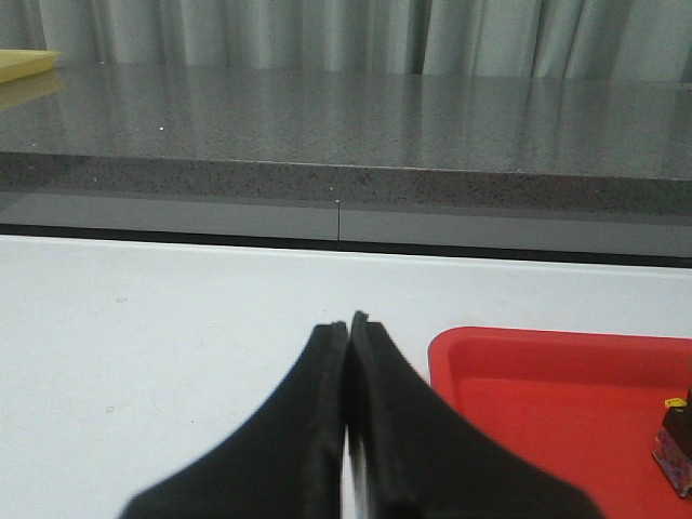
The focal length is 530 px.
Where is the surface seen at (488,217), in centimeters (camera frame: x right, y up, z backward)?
(14.6, 1.8, -55.0)

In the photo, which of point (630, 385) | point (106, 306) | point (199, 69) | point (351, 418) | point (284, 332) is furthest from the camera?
point (199, 69)

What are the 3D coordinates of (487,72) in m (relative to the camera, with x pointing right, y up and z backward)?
(0.286, 0.332, -1.088)

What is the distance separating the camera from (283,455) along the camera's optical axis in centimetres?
6.9

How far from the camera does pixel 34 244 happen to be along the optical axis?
0.571m

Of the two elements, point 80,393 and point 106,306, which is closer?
point 80,393

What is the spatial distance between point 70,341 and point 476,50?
36.86 inches

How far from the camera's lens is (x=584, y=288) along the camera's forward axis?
513 millimetres

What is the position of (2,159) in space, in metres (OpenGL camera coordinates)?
(-0.355, 0.078, -0.552)

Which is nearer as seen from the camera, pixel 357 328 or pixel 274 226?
pixel 357 328

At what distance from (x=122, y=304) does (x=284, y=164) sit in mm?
199

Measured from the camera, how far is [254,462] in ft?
0.221

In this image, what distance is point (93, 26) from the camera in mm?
1073

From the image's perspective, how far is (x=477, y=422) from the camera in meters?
0.352

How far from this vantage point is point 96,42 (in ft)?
3.559

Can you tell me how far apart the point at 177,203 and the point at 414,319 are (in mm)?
283

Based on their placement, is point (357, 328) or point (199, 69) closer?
point (357, 328)

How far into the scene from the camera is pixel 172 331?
437 millimetres

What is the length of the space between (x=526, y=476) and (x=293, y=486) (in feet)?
0.091

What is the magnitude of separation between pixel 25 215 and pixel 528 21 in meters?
0.915

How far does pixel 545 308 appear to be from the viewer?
47.9cm

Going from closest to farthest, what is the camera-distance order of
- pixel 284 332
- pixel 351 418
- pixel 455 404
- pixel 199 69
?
1. pixel 351 418
2. pixel 455 404
3. pixel 284 332
4. pixel 199 69

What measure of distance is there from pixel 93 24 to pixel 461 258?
36.38 inches
